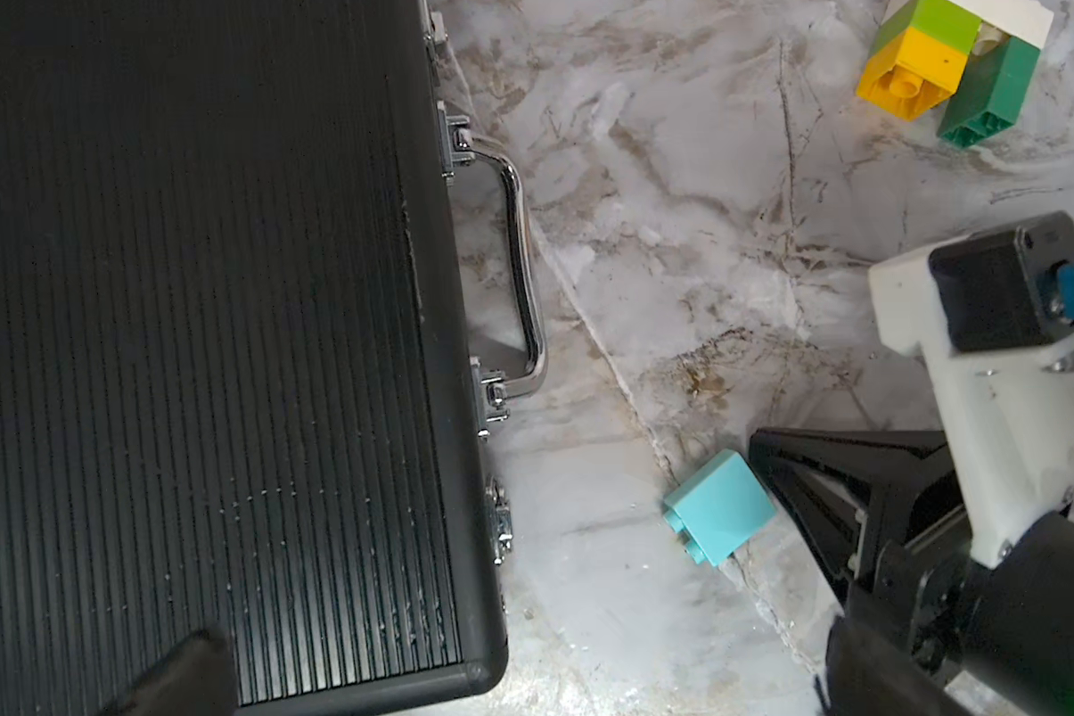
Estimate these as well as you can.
Query: How wide must the gripper open to fit around the small light-blue square lego brick at (720, 506)?
Result: 4.2 cm
Query: Distance of the black ribbed hard case at (147, 278) relative to the small light-blue square lego brick at (720, 506)?
Result: 24.7 cm
Query: Which of the small light-blue square lego brick at (720, 506) and the black ribbed hard case at (147, 278) is at the front, depth-wise?
Result: The black ribbed hard case
